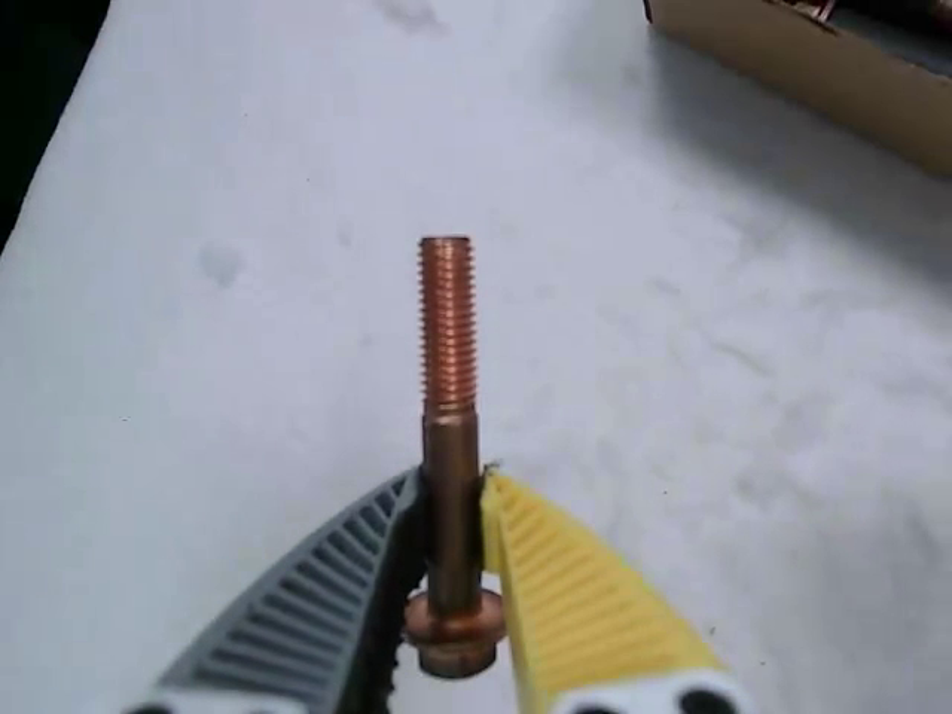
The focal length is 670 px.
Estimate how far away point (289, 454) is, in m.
0.244
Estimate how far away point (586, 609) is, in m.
0.092
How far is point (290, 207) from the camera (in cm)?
24.3
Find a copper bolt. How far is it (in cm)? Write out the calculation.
Location: (448, 403)
Opposite edges: (455, 237), (455, 677)
Apparent span = 677 - 237 = 440 px
True span ≈ 7.5 cm
Depth = focal length · true span / apparent span = 670 · 7.5 / 440 = 11.4 cm
